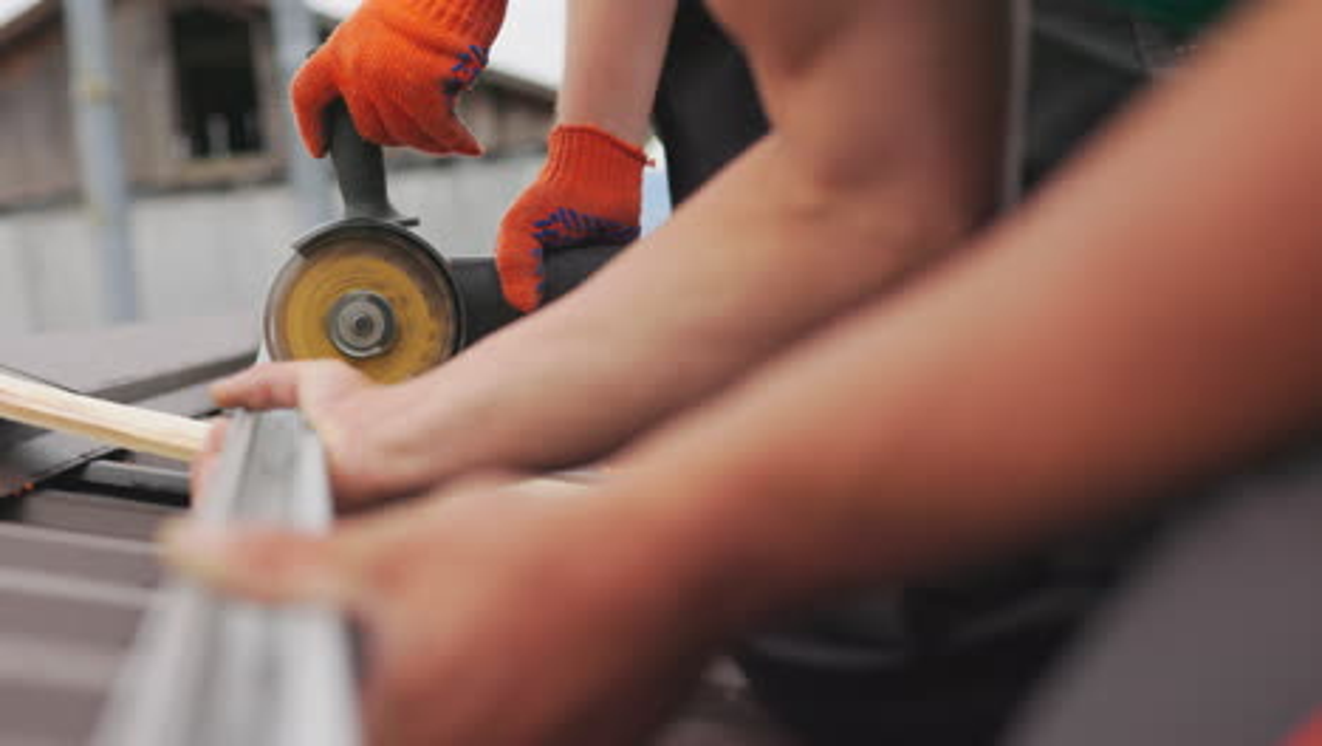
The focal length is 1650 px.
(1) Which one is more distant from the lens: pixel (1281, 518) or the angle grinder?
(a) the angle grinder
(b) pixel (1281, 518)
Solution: a
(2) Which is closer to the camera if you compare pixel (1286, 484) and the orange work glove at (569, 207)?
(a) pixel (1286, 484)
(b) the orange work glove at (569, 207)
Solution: a
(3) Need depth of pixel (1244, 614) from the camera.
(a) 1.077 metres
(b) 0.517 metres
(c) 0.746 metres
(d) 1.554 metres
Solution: b
